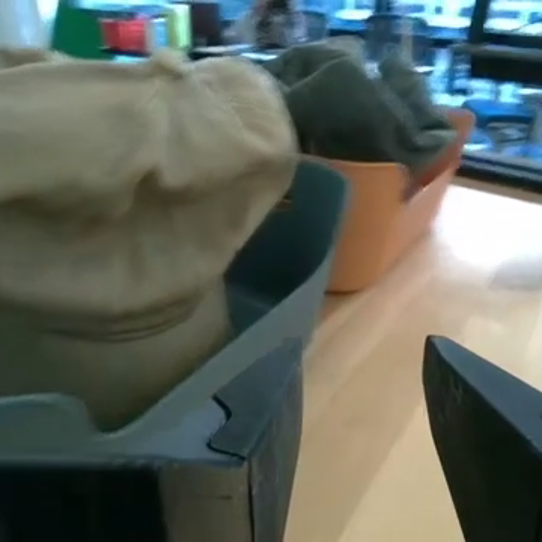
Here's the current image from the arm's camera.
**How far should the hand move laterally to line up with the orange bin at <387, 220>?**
right 2 inches

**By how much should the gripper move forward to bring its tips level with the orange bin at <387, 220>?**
approximately 11 inches

